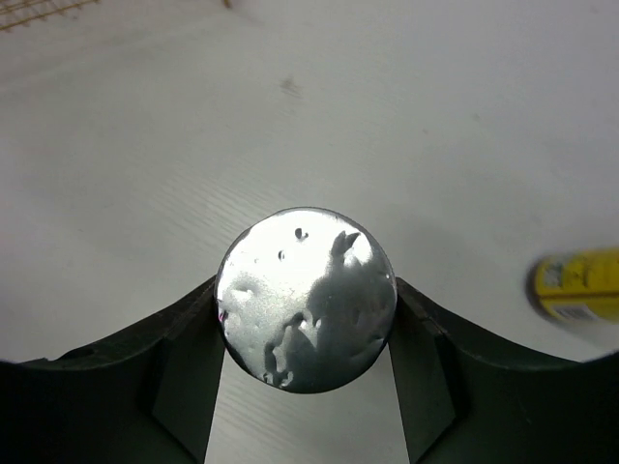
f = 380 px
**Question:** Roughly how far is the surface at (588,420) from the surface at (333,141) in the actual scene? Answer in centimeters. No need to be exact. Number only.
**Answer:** 25

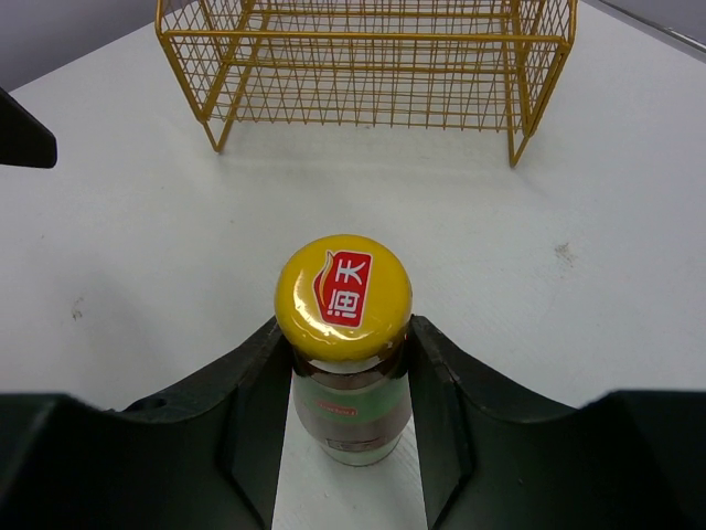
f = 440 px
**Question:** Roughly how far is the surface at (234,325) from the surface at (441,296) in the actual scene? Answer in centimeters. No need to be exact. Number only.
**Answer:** 14

